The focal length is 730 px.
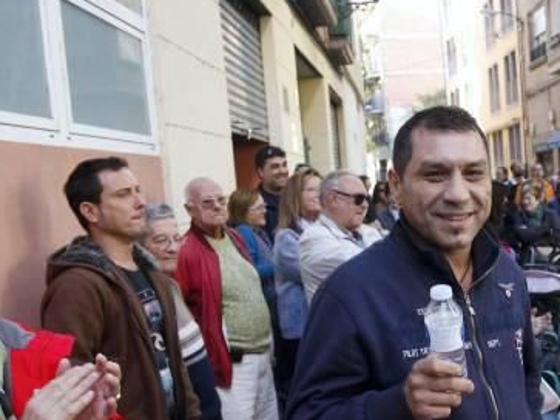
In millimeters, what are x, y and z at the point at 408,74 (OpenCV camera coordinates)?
(13085, -13674, 74354)

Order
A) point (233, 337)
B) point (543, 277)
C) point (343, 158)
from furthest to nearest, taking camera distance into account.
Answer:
point (343, 158) → point (543, 277) → point (233, 337)

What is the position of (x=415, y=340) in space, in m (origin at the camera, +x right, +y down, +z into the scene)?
(0.33, 0.31, 1.72)

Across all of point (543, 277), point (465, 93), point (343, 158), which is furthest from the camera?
point (465, 93)

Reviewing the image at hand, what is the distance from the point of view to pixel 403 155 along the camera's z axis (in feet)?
6.02

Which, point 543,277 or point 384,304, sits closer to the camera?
point 384,304

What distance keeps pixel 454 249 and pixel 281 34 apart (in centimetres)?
835

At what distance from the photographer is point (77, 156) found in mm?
3763

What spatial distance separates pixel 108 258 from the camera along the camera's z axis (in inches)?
113

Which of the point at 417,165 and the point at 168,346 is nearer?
the point at 417,165

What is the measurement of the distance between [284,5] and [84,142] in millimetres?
6979

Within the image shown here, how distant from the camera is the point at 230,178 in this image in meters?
6.63

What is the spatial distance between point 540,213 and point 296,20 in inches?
190

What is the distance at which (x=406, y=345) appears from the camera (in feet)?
5.60

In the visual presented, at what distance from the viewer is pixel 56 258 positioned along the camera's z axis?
2813 mm

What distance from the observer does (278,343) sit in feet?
15.2

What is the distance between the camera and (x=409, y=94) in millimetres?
73285

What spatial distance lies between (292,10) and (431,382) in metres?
10.2

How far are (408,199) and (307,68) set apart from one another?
11588 mm

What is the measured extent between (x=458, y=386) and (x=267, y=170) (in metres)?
4.86

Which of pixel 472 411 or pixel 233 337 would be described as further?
pixel 233 337

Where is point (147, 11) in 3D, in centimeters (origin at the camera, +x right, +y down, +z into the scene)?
(-79, -122, 488)

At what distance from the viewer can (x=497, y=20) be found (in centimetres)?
3751
